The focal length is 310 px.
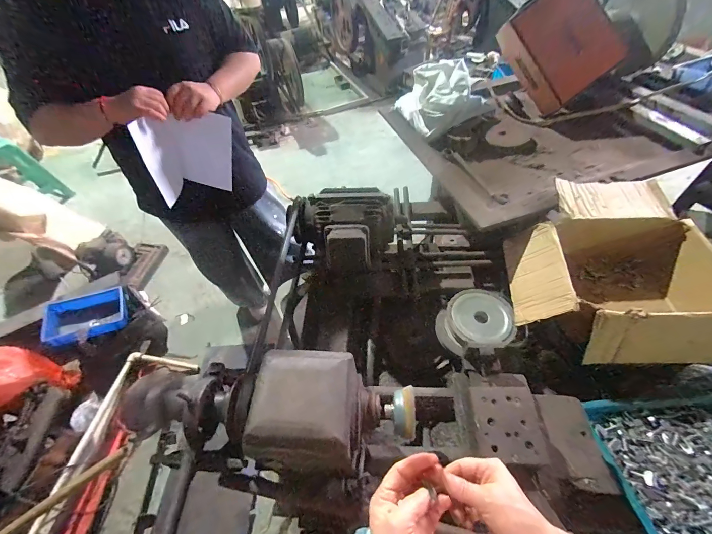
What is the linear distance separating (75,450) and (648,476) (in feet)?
5.970

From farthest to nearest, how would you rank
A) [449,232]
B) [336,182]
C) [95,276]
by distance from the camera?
[336,182] → [95,276] → [449,232]

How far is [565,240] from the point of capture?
82.9 cm

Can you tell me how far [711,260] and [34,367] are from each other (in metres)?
2.359

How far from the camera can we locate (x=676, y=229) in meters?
0.718

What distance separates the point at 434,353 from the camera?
830 millimetres

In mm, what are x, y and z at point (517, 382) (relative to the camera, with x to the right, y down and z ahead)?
(298, 213, 575)

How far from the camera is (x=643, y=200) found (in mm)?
806

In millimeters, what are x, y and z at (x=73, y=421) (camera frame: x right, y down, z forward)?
(-1219, 667, 1347)

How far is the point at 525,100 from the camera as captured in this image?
1151 mm

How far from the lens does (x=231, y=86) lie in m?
0.905

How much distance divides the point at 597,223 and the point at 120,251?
2.378 m

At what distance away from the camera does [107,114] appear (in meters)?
0.718

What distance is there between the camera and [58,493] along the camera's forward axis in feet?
3.714

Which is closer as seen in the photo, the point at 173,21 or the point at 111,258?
the point at 173,21

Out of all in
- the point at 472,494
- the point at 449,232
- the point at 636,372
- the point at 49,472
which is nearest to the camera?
the point at 472,494

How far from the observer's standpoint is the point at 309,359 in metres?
0.469

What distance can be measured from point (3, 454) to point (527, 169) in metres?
2.119

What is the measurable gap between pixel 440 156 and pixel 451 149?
0.166 ft

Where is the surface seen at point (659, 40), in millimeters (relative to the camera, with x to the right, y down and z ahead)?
(1181, -884, 1215)

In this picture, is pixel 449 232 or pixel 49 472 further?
pixel 49 472

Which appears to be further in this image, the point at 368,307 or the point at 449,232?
the point at 449,232

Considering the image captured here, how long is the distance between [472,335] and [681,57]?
1.861m
